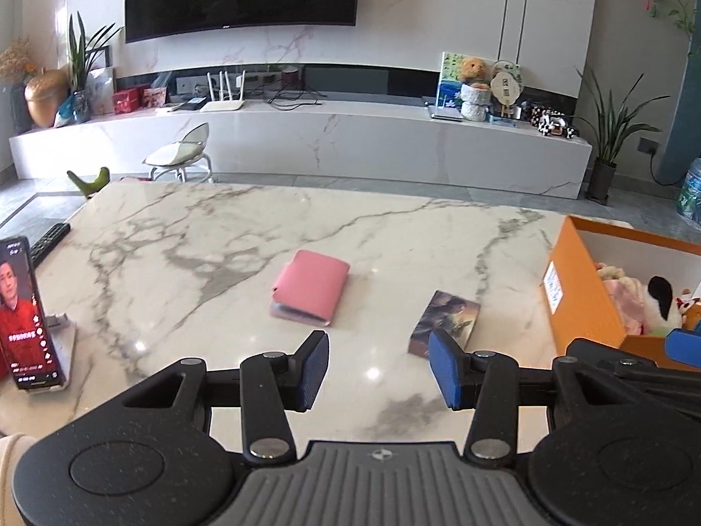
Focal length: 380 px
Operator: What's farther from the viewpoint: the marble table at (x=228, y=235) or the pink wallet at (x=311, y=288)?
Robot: The marble table is the farther one.
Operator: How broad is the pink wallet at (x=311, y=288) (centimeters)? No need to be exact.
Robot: The pink wallet at (x=311, y=288): about 8 centimeters.
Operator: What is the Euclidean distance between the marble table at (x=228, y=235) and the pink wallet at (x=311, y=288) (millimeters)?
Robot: The distance is about 199 millimeters.
